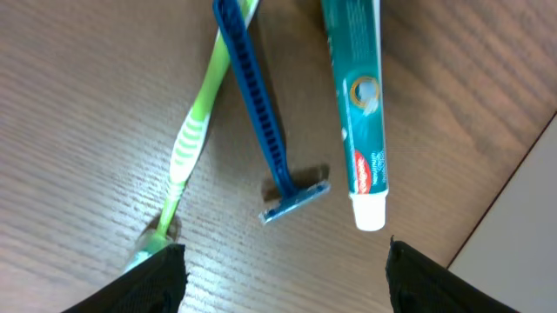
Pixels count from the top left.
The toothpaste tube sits 4.6 inches from the gripper's fingertips.
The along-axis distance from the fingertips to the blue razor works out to 2.6 inches.
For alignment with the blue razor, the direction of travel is right.
